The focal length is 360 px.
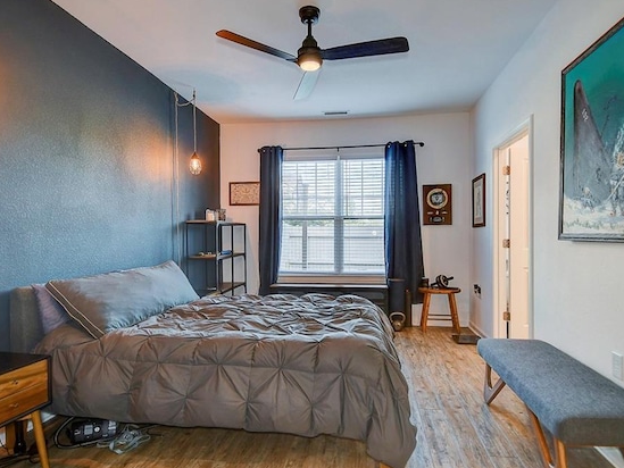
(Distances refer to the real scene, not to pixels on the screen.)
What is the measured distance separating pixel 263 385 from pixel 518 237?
9.95 feet

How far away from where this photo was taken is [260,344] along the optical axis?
199 cm

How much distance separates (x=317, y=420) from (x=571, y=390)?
1.24 metres

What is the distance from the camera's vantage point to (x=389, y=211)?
472 centimetres

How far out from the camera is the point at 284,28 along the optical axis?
108 inches

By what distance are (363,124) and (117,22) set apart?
122 inches

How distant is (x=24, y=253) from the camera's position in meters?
2.30

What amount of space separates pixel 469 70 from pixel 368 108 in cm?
134

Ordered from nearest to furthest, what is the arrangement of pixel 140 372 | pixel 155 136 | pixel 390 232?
1. pixel 140 372
2. pixel 155 136
3. pixel 390 232

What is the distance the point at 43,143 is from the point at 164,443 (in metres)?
2.05

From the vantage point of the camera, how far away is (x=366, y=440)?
5.84 feet

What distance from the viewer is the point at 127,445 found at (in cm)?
210

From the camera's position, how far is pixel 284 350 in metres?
1.95

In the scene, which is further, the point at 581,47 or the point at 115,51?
the point at 115,51

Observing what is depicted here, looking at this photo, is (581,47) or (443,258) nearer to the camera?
(581,47)

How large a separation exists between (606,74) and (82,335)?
10.7 ft

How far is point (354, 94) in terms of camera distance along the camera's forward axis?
13.3 feet

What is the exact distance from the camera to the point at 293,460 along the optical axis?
1968mm

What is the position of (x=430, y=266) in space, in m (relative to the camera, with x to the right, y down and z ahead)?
(1.60, 0.44, 4.80)

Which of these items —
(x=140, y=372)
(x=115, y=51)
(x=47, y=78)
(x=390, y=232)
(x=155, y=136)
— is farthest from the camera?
(x=390, y=232)

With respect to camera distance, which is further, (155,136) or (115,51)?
(155,136)

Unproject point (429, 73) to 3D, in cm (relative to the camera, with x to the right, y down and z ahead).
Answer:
(115, -158, 351)

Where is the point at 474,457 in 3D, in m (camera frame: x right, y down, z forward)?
(0.90, 1.23, 1.95)
